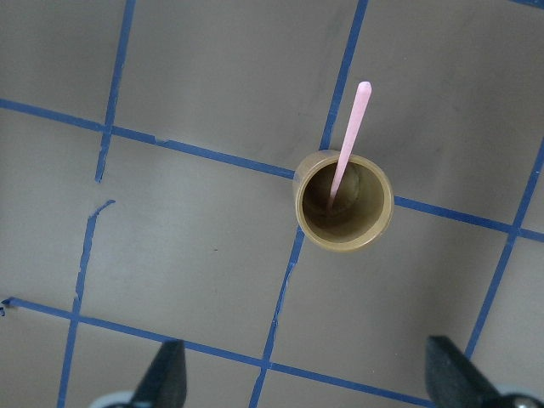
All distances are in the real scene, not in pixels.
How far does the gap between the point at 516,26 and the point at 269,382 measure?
49.6 cm

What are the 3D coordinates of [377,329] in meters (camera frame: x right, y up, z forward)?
(0.126, -0.152, 0.481)

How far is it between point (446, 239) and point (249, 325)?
0.839 feet

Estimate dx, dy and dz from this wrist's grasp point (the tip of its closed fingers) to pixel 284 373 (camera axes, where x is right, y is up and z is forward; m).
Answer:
(0.001, -0.155, 0.337)

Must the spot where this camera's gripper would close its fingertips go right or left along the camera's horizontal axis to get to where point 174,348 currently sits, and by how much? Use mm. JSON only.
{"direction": "left", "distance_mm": 46}

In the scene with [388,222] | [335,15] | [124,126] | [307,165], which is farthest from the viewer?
[124,126]

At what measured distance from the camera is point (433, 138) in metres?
0.437

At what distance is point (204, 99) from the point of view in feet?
1.443

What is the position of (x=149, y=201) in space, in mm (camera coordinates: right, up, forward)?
(-146, 3, 463)

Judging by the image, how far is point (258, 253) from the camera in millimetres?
470

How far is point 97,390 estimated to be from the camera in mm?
511

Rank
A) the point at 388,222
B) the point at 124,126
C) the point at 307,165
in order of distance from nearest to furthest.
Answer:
the point at 388,222 → the point at 307,165 → the point at 124,126

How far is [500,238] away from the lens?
0.455 metres

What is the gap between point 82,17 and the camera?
430mm

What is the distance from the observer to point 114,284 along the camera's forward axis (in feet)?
1.587

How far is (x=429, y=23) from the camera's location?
1.367 ft

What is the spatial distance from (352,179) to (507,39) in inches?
8.62

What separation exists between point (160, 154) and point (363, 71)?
244 millimetres

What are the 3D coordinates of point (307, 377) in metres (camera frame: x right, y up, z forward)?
(0.042, -0.218, 0.497)

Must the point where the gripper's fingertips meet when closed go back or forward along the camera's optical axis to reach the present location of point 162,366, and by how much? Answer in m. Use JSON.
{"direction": "back", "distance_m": 0.037}

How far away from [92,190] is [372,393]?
424 mm

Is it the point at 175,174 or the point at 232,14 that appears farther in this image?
the point at 175,174

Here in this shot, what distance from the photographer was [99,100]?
17.52 inches

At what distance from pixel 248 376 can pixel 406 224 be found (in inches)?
10.71

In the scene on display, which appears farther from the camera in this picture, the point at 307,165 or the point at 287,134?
the point at 287,134

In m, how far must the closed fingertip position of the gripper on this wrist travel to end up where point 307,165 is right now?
0.225

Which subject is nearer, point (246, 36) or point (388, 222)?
point (388, 222)
